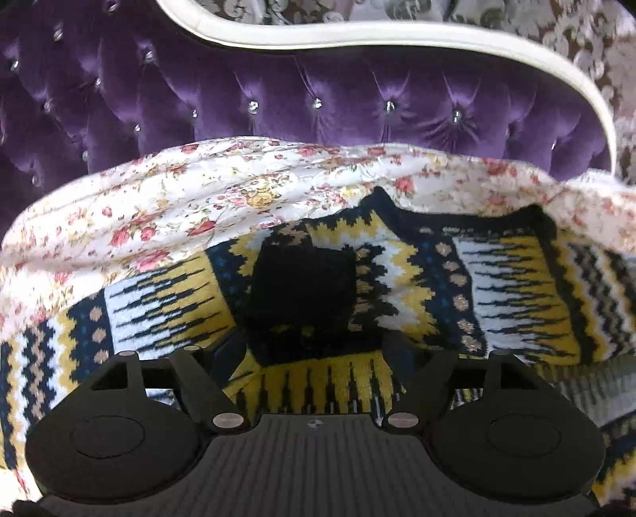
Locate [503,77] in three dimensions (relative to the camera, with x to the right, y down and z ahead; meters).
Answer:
(0.256, -0.256, 0.277)

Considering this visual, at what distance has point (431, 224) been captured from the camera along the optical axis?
0.23 meters

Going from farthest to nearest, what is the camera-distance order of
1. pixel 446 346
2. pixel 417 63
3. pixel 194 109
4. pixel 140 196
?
pixel 194 109, pixel 417 63, pixel 140 196, pixel 446 346

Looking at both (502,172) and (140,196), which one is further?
(502,172)

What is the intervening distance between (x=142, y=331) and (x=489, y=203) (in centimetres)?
32.2

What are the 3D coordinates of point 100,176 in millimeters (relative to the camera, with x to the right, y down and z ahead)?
(-301, -127, 323)

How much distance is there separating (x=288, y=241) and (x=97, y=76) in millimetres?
409

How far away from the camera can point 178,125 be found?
0.36 meters

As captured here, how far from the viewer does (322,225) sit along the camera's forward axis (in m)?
0.23

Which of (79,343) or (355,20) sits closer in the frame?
(79,343)

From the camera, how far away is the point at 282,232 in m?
0.22

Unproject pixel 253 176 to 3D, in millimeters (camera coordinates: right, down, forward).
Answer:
(-64, -94, 297)

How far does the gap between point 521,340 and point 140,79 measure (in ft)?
1.69

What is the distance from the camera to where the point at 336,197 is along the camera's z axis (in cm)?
25.2

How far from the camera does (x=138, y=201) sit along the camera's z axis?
261 millimetres

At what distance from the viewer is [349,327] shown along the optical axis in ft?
0.54

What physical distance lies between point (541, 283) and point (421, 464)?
0.19m

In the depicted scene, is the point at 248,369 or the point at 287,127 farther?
the point at 287,127

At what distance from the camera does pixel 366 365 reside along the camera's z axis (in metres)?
0.15

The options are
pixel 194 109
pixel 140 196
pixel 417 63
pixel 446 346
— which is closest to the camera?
pixel 446 346

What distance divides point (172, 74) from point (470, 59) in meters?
0.41

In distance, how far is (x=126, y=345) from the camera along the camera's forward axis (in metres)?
0.15

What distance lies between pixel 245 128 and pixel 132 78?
198 mm
